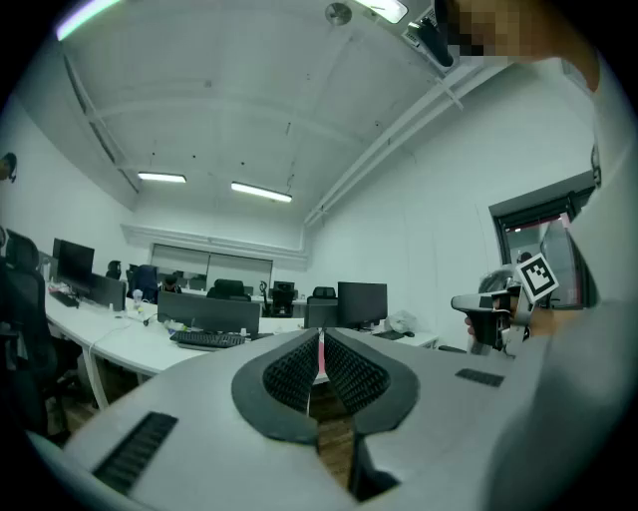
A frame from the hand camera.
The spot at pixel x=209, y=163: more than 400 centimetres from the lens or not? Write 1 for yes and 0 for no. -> 0
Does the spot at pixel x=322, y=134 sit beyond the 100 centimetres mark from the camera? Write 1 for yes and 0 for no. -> 1
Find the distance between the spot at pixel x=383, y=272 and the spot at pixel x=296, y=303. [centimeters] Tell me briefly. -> That's roughly 240 centimetres.
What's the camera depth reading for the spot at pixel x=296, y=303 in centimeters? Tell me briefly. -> Somewhere near 354 centimetres.
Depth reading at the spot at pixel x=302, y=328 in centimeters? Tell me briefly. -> Maybe 126 centimetres.
